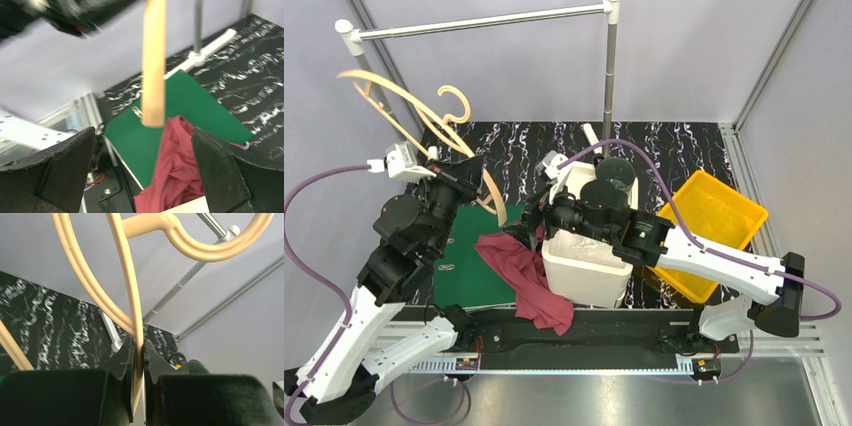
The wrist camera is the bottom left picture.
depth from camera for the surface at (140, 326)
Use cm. 11.6cm
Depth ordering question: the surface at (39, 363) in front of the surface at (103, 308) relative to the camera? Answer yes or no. No
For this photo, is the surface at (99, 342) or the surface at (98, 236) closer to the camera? The surface at (98, 236)
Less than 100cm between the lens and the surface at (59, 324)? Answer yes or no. Yes
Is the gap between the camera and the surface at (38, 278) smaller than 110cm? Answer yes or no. Yes
